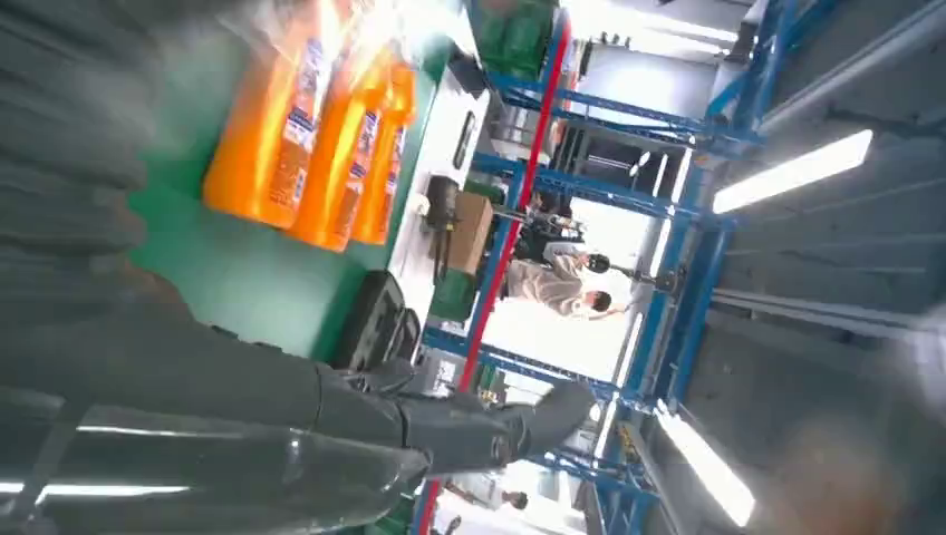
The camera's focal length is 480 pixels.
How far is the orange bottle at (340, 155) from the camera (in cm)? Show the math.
Real span ≈ 23.1 cm
Edges: (315, 244), (370, 54)
Apparent span = √((370 - 315)² + (244 - 54)²) = 198 px
Distance = focal length × real span / apparent span = 480 × 23.1 / 198 = 56.0 cm
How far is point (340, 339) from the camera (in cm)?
85.7
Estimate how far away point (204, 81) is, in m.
0.402
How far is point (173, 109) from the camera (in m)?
0.381
